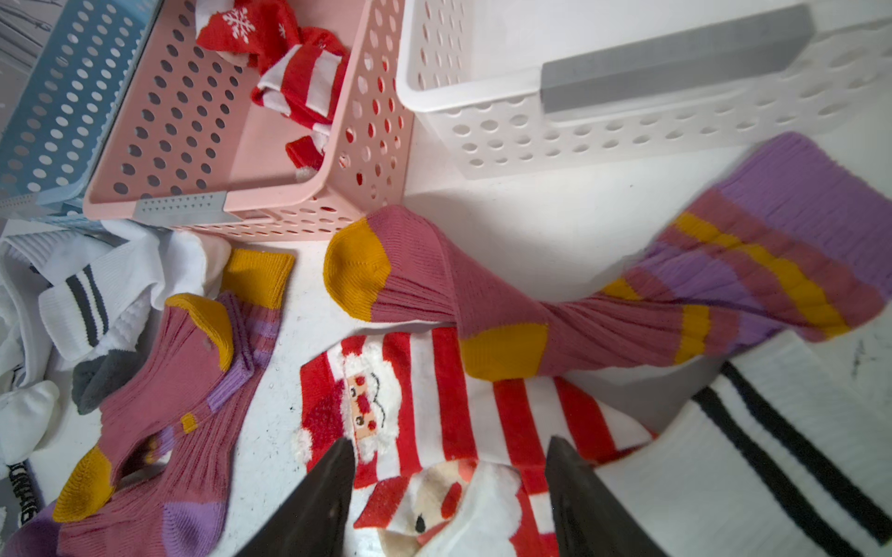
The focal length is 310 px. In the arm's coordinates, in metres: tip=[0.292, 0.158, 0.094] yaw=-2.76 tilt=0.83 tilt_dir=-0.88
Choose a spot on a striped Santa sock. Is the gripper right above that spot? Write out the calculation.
Striped Santa sock: pixel (388, 389)
Going straight down, the gripper lands at: (491, 428)
Gap right in the picture ≈ -0.061 m
Gap up in the picture ≈ 0.016 m
Picture right, in the arm's axes = (cos(yaw), sin(yaw)) = (cos(-2.76), sin(-2.76)) = (-0.928, -0.372)
Picture up, in the arm's axes = (-sin(yaw), cos(yaw)) = (0.372, -0.928)
Move = gap right × picture right + gap up × picture up = -0.061 × (-0.928, -0.372) + 0.016 × (0.372, -0.928) = (0.063, 0.008) m
Goal = tip + move = (0.292, 0.158) + (0.063, 0.008) = (0.355, 0.166) m
Distance to move = √(0.063² + 0.008²) = 0.064 m
Lined up (within 0.02 m)? 0.064 ≥ 0.02, so no
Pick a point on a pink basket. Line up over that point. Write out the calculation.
Pink basket: pixel (196, 142)
Going straight down, the gripper lands at: (491, 428)
Gap right in the picture ≈ -0.251 m
Gap up in the picture ≈ 0.206 m
Picture right, in the arm's axes = (cos(yaw), sin(yaw)) = (cos(-2.76), sin(-2.76)) = (-0.928, -0.372)
Picture up, in the arm's axes = (-sin(yaw), cos(yaw)) = (0.372, -0.928)
Move = gap right × picture right + gap up × picture up = -0.251 × (-0.928, -0.372) + 0.206 × (0.372, -0.928) = (0.310, -0.098) m
Goal = tip + move = (0.292, 0.158) + (0.310, -0.098) = (0.602, 0.060) m
Distance to move = √(0.310² + (-0.098)²) = 0.325 m
Lined up to begin with (within 0.02 m)? 0.325 ≥ 0.02, so no
